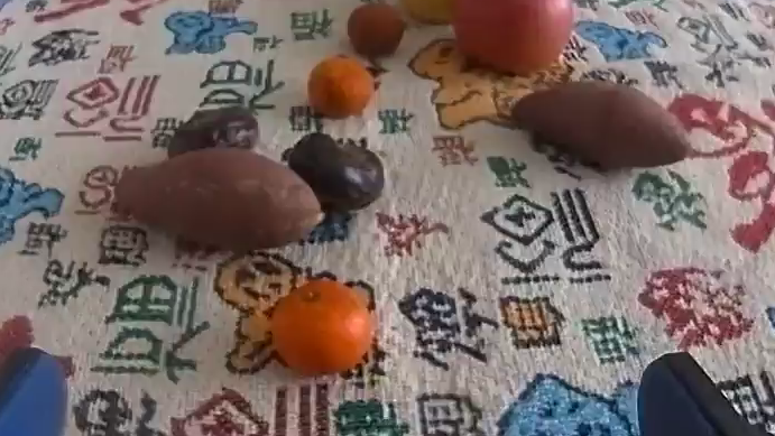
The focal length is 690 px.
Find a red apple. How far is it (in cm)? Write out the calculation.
Position in the image: (515, 5)
Edges: (454, 8), (573, 22)
Span in pixels = sqrt((573 - 454)^2 + (22 - 8)^2) = 120 px
Real span: about 6.6 cm
Distance = focal length * real span / span in pixels = 690 * 6.6 / 120 = 38.0 cm
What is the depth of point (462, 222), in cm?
28.8
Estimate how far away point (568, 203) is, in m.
0.296
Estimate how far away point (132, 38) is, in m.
0.422
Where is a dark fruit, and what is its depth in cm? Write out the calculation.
Position in the image: (341, 172)
Edges: (309, 133), (368, 204)
Span in pixels = sqrt((368 - 309)^2 + (204 - 133)^2) = 92 px
Real span: about 3.8 cm
Distance = focal length * real span / span in pixels = 690 * 3.8 / 92 = 28.5 cm
